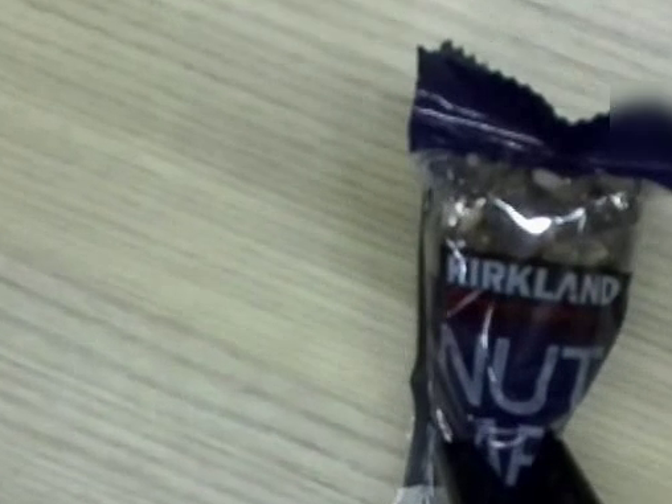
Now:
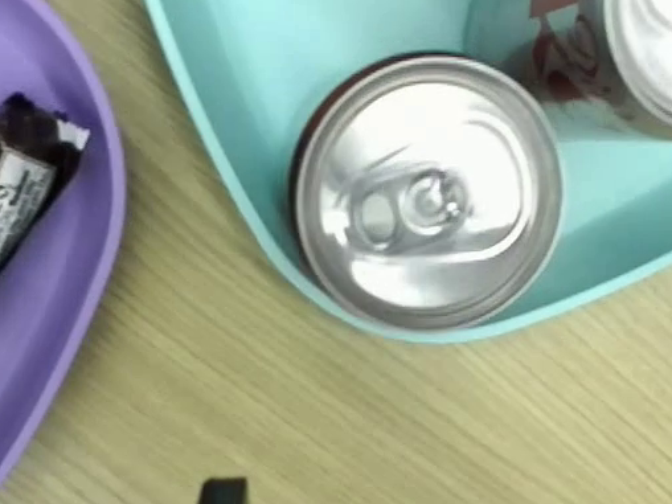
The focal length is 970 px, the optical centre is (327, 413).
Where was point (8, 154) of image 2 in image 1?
out of view
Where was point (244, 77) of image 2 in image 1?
out of view
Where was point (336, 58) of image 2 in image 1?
out of view
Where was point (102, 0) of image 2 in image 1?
out of view
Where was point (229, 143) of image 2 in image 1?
out of view
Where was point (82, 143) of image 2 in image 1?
out of view
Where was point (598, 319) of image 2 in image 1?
out of view
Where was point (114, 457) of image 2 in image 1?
out of view
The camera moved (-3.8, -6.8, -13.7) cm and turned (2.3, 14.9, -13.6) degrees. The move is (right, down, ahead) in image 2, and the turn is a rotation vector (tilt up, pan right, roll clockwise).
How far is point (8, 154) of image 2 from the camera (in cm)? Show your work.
In image 1: out of view, so can't triangulate
Depth by eye ≈ 25.7 cm
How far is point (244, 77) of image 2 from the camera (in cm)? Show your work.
In image 1: out of view, so can't triangulate
Depth by eye ≈ 27.9 cm
